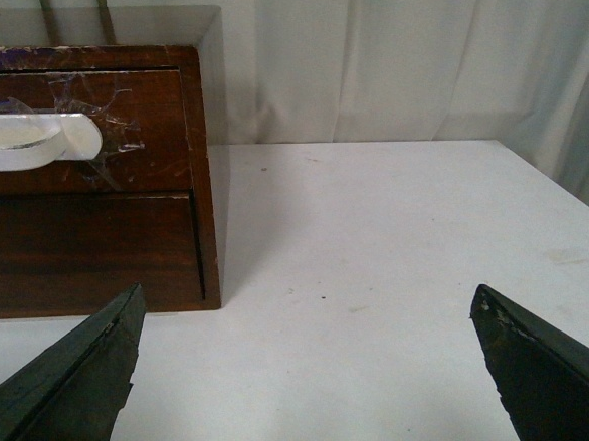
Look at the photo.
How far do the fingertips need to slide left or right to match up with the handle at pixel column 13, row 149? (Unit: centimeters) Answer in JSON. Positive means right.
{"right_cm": -14.6}
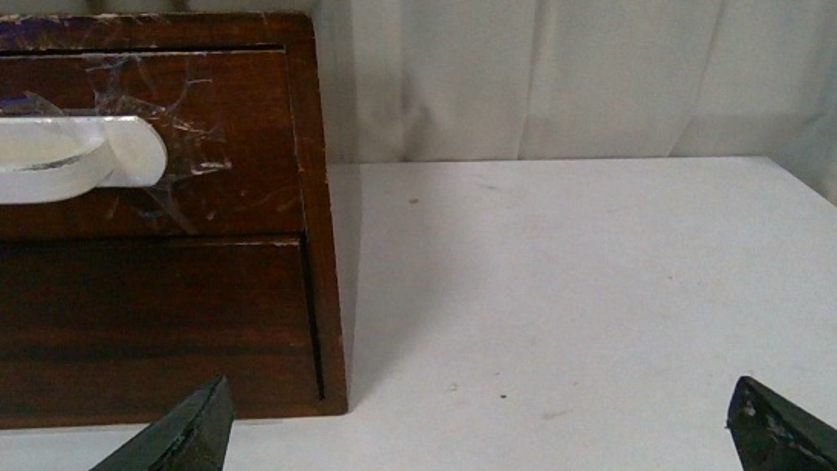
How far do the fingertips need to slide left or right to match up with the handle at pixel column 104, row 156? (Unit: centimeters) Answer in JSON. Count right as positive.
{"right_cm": -13.2}
